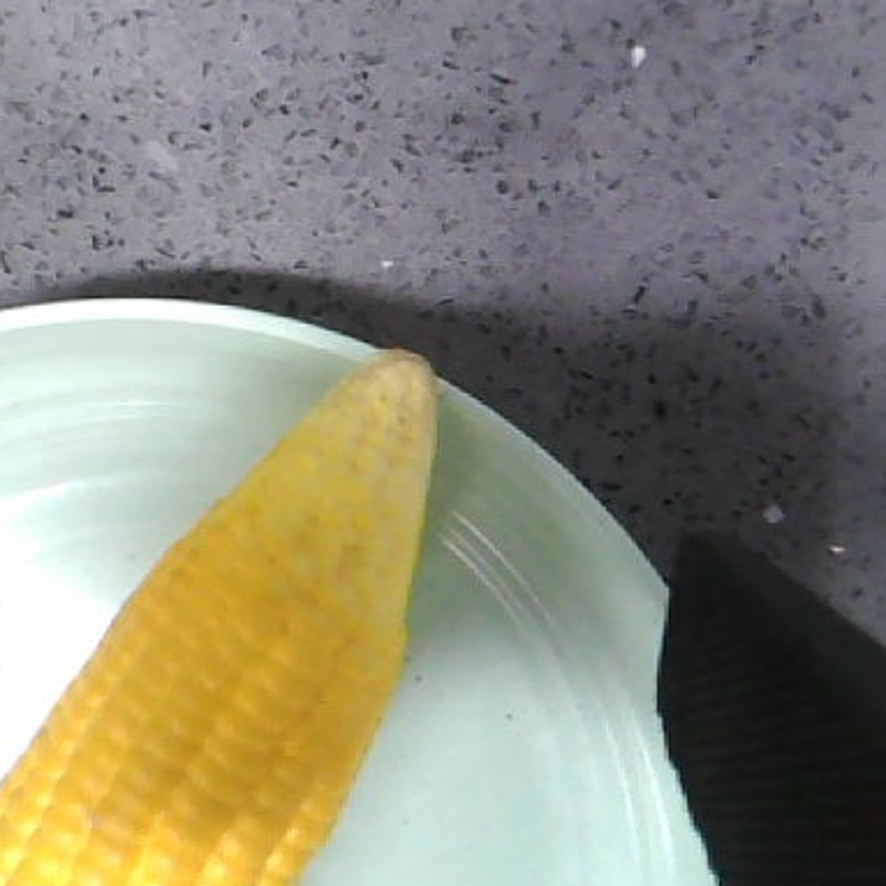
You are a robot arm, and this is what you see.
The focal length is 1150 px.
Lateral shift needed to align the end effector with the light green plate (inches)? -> 1.7 left
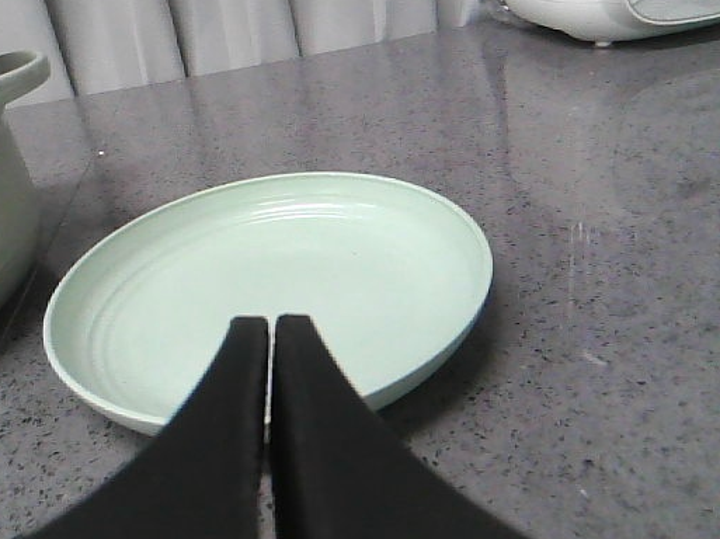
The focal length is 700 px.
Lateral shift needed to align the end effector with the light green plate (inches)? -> 2.1 right
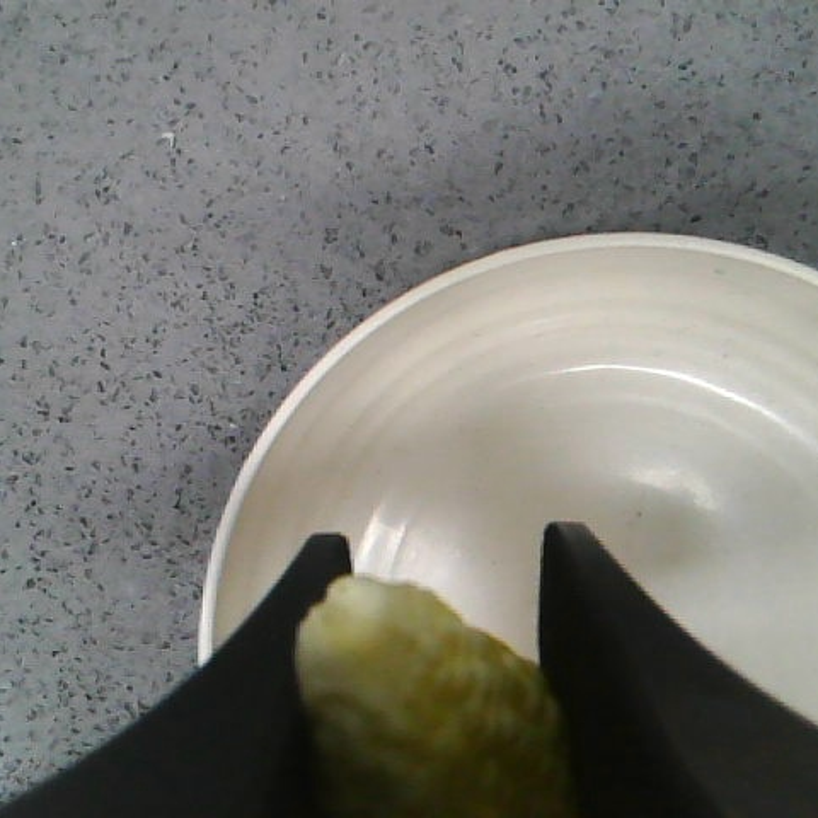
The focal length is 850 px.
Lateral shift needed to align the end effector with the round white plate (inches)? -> 3.5 right
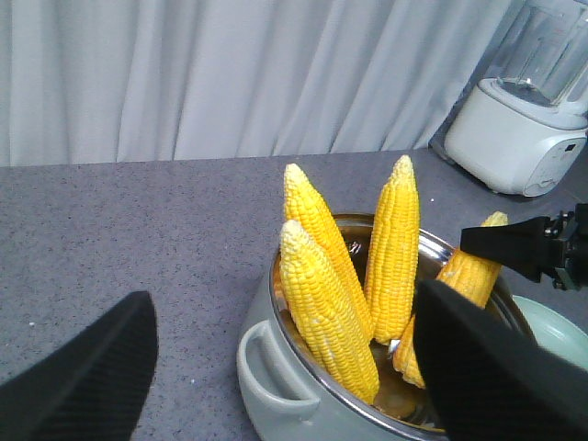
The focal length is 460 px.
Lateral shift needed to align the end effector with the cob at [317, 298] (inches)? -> 1.1 right
